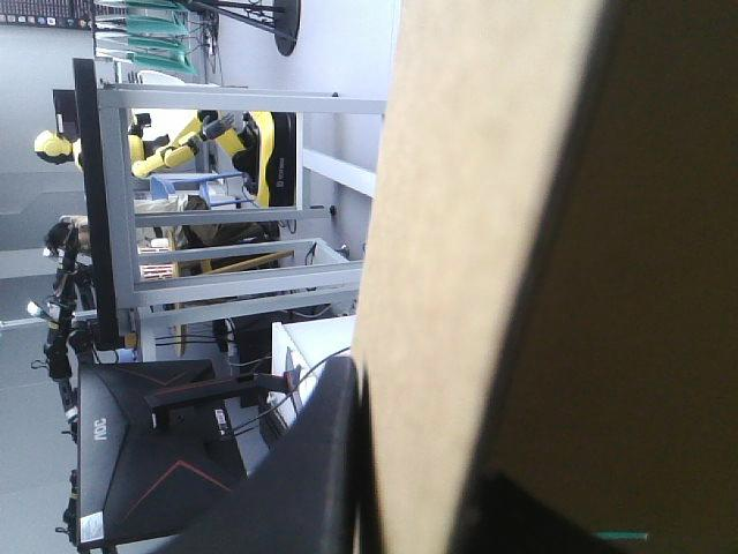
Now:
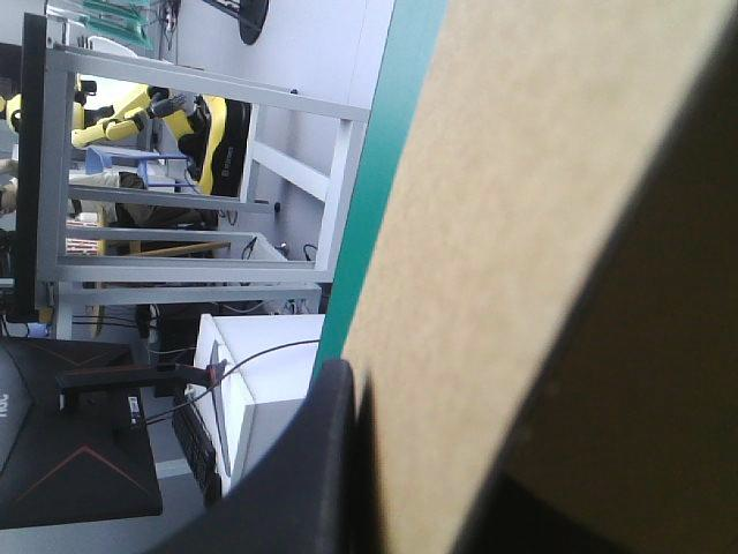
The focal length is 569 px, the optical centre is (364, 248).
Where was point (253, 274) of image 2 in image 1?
[318, 278]
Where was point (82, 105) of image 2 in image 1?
[140, 137]
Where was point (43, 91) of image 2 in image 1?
[99, 130]
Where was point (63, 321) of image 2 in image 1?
[148, 344]
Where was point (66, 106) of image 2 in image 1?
[122, 142]
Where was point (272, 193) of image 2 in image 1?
[326, 197]
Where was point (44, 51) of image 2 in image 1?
[95, 92]
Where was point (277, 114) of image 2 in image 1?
[321, 120]
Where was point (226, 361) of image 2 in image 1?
[301, 366]
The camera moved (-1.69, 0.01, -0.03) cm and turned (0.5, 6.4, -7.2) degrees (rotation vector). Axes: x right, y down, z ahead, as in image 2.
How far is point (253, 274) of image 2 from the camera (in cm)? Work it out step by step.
Same point in image 1: (318, 278)
Lens distortion: small
Without the rotation = (318, 278) rotated by (-0.5, -6.4, 7.2) degrees = (250, 273)
Shift in x = 250 - 253 = -3 px, too small to triangulate
Estimated depth ≈ 187.1 cm
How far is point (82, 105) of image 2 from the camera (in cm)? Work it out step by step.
Same point in image 1: (140, 137)
Lens distortion: small
Without the rotation = (140, 137) rotated by (-0.5, -6.4, 7.2) degrees = (80, 104)
Shift in x = 80 - 82 = -2 px, too small to triangulate
Estimated depth ≈ 323.3 cm
